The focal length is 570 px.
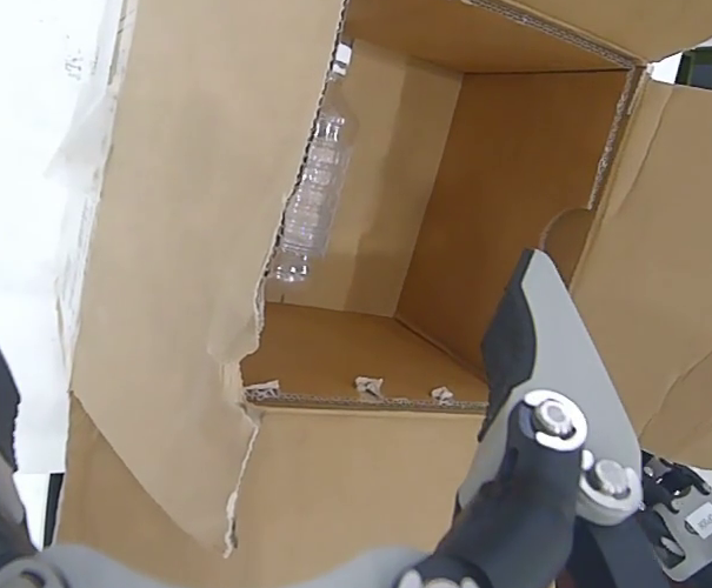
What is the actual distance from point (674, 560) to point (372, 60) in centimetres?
45.5

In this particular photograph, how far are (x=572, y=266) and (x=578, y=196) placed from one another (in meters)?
0.046

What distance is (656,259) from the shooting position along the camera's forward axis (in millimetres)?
398

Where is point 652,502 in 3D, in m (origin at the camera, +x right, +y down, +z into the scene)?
(0.236, 0.167, 0.517)

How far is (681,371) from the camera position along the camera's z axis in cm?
42.0

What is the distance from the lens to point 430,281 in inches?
19.98

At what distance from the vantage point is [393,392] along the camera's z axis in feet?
1.201

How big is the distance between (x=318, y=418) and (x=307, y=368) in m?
0.054

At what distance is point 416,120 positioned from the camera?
1.600ft

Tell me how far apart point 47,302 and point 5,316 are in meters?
0.031

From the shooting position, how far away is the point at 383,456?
0.336 m

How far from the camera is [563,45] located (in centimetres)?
34.3

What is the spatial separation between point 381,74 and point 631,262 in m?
0.226

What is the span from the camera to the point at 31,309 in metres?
0.373

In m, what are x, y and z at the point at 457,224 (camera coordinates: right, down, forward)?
(0.083, -0.059, 0.490)

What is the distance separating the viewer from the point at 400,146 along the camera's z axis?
19.18 inches

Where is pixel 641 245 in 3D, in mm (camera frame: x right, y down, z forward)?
(182, -33, 397)
